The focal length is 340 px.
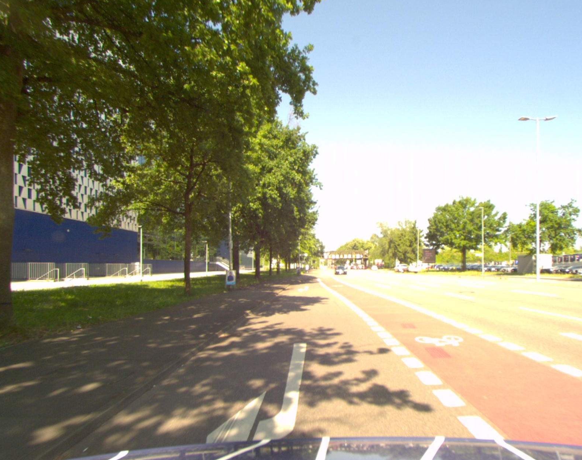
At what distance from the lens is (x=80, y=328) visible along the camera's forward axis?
332 inches

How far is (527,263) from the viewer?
42.9m

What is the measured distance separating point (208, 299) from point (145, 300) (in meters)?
2.75

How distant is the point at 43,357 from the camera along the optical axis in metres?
6.10

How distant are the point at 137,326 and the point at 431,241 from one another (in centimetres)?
6156

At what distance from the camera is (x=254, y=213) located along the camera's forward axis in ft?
92.7

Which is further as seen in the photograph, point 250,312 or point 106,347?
point 250,312

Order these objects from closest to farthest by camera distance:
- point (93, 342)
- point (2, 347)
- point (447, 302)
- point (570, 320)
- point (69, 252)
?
point (2, 347) → point (93, 342) → point (570, 320) → point (447, 302) → point (69, 252)

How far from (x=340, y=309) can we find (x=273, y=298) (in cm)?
532

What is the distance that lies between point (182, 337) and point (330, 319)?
14.5 ft

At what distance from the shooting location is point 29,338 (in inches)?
279

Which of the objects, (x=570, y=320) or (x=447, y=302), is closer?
(x=570, y=320)

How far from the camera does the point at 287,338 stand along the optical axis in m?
7.62

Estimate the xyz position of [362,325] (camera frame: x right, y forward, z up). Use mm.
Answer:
(1999, 8841, -2601)

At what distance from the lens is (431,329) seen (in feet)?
25.6

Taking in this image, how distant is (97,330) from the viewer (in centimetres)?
856

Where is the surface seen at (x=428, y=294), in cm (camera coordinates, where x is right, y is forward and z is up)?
(714, 1638, -331)

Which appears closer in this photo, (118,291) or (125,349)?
(125,349)

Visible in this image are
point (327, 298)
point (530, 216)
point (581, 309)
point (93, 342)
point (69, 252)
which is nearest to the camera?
point (93, 342)

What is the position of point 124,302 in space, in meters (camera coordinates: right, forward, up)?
(-6.49, 13.95, -2.94)

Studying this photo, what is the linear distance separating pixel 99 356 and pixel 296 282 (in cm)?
2766

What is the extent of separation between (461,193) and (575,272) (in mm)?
26660

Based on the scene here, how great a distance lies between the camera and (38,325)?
8.54 meters
